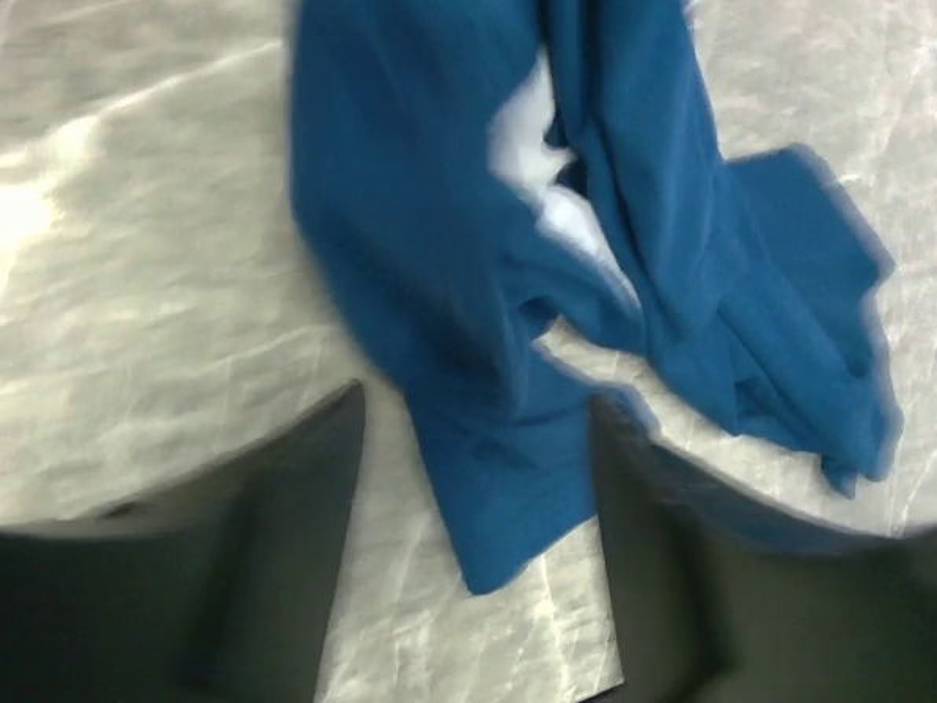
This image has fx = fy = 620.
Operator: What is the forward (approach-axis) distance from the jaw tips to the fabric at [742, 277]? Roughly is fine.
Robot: 18 centimetres
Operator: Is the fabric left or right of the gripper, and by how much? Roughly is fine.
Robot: 15 centimetres right
